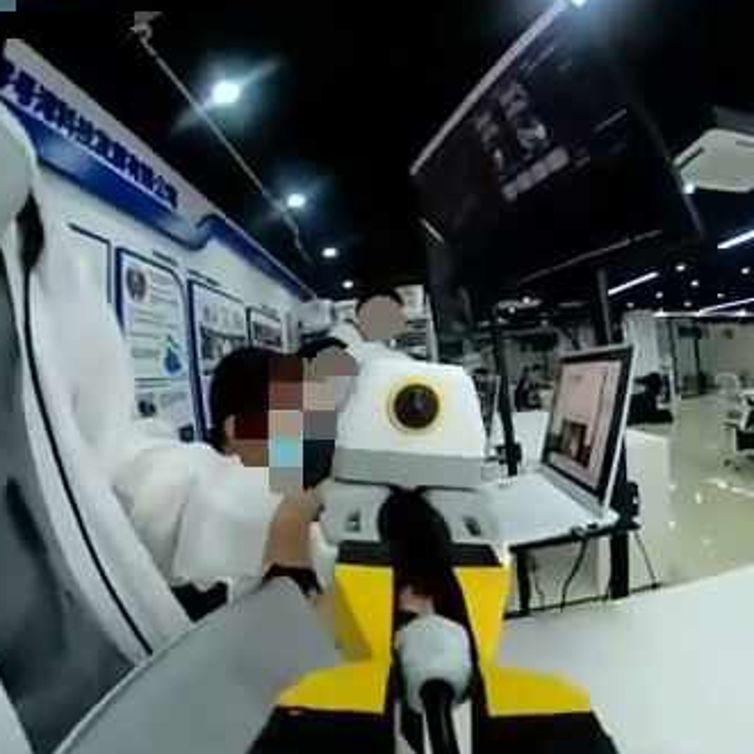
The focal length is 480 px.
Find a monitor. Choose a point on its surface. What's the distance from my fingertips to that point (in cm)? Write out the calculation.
Where the fingertips would meet: pixel (455, 669), depth ≈ 12.5 cm
Monitor: pixel (593, 381), depth ≈ 73.6 cm
Forward = object depth − fingertip depth = 73.6 − 12.5 = 61.1 cm
Right of the fingertips ≈ 23.9 cm
Down from the fingertips ≈ -17.2 cm
Distance = √(forward² + right² + down²) = √(61.1² + 23.9² + (-17.2)²) = 67.8 cm
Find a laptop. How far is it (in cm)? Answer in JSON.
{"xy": [559, 500], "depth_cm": 75.9}
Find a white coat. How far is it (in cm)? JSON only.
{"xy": [142, 511], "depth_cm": 30.5}
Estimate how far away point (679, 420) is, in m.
5.021
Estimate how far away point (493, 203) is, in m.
0.731
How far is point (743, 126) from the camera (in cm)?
196.4
